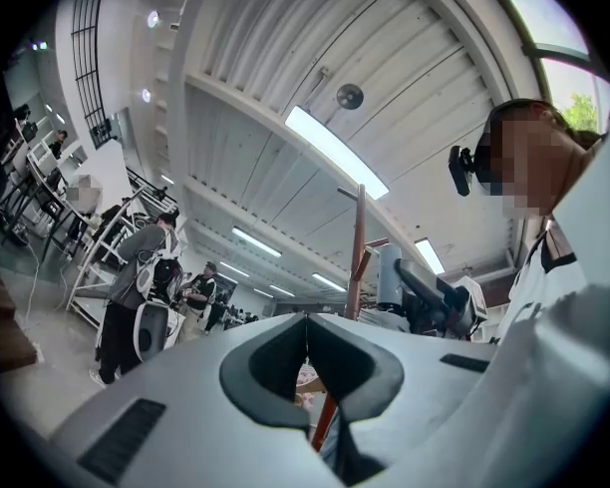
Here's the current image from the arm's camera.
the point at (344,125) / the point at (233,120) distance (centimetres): 135
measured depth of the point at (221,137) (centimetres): 169
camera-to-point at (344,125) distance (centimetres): 129
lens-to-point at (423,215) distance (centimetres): 189
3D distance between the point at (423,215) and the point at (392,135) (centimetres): 129
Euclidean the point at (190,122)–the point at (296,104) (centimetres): 162
